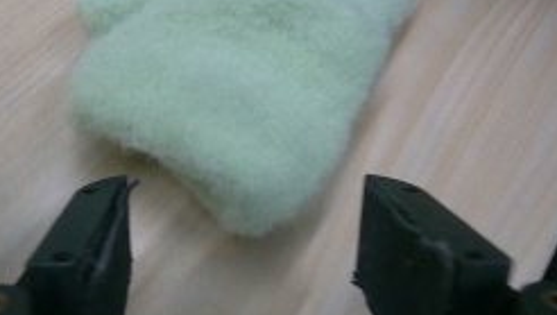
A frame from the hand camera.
Which sits in front relative to the camera, the spot at [213, 254] or the spot at [492, 64]?
=> the spot at [213, 254]
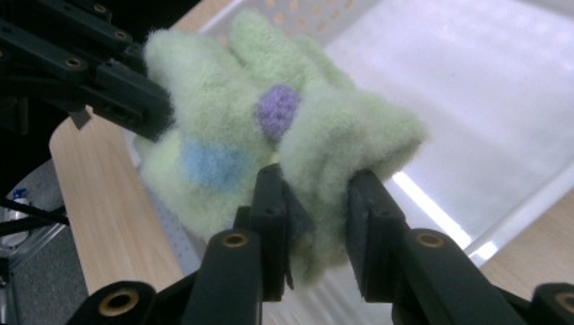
Which sits in front relative to the camera, the spot at [289, 131] or the spot at [359, 319]?
=> the spot at [289, 131]
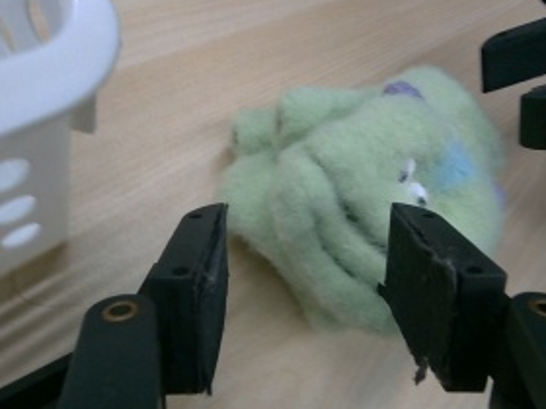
Which sits in front relative to the camera, the spot at [348, 269] or the spot at [363, 353]?
=> the spot at [348, 269]
